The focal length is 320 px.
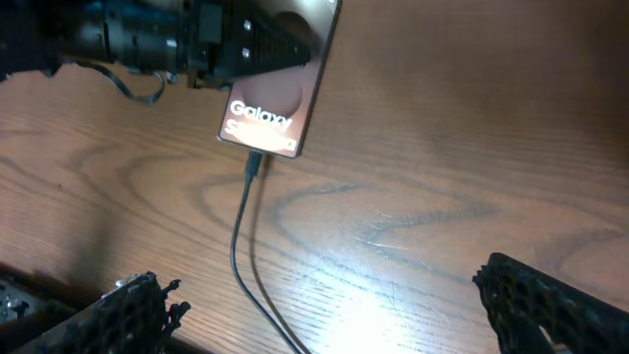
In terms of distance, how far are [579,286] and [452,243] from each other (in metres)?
0.090

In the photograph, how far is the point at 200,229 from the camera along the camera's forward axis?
0.351 m

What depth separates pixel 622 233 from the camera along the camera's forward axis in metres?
0.227

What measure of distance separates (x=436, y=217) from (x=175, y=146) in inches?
11.54

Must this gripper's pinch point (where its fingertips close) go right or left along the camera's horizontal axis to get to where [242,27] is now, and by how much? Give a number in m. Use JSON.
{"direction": "left", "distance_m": 0.052}

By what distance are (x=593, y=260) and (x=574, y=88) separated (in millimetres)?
129

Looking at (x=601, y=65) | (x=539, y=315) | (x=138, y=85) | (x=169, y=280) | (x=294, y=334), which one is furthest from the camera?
(x=138, y=85)

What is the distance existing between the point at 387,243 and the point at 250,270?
143 mm

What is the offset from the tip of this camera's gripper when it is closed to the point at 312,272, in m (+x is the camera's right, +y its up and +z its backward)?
(0.001, -0.058, -0.210)

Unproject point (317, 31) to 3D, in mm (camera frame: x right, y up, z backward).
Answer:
(6, 143, -317)

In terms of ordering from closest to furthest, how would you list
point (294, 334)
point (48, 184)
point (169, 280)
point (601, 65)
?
1. point (601, 65)
2. point (294, 334)
3. point (169, 280)
4. point (48, 184)

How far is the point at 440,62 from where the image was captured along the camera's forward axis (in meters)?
0.279

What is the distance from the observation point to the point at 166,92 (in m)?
0.383

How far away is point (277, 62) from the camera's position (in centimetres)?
26.2

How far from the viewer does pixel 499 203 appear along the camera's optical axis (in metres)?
0.255

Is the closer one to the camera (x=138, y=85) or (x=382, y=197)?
(x=382, y=197)

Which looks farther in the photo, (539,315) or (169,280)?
(169,280)

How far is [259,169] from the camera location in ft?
1.090

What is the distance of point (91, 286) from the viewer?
403mm

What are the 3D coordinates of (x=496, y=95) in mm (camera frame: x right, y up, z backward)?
(153, 66, -262)

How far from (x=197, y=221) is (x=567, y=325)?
342 mm

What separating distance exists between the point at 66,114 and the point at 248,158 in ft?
1.007

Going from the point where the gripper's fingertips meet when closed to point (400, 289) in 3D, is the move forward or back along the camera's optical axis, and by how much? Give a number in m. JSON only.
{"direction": "forward", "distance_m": 0.181}

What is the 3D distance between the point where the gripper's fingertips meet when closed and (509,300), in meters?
0.051

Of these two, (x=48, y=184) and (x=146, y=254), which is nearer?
(x=146, y=254)

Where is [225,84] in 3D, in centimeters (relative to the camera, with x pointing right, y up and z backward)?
(-7.2, 7.6, -26.5)

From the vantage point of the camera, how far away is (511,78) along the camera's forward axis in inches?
10.22
